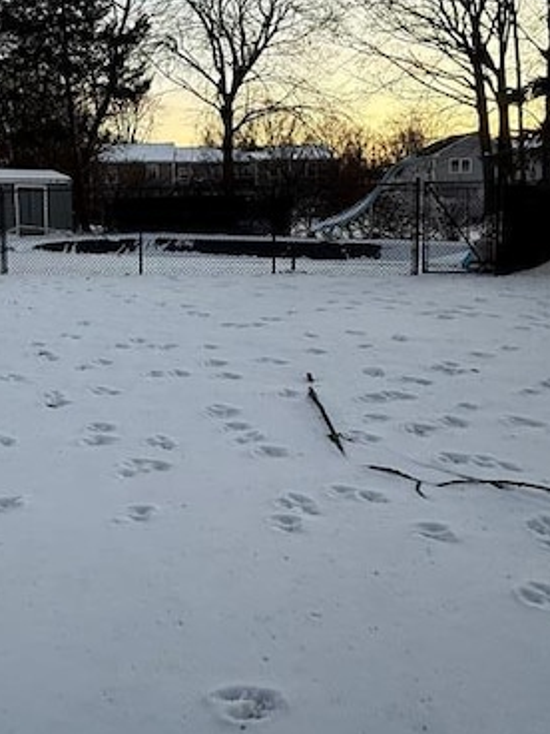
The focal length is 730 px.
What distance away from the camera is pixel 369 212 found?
19.8 m

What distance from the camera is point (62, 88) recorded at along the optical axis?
27731 mm

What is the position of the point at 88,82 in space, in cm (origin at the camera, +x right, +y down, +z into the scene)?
(-766, -1160, 2765)

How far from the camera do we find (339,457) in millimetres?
3850

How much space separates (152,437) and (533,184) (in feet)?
32.8

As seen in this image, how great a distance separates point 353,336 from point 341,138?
2644 cm

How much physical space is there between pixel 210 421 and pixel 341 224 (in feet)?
51.4

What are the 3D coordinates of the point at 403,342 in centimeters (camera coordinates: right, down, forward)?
(105, -25, 642)

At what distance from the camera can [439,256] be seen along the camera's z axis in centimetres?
1485

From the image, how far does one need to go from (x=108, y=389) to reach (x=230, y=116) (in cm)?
2362

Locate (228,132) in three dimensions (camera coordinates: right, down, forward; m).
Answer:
(-1.82, -8.76, 26.10)

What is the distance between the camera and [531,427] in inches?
174

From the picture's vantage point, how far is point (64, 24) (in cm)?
2688

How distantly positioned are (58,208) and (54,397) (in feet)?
60.8

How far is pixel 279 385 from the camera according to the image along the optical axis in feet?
16.5

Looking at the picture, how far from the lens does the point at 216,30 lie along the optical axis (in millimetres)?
25749

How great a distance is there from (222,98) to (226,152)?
8.25 feet

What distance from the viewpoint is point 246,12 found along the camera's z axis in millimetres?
25259
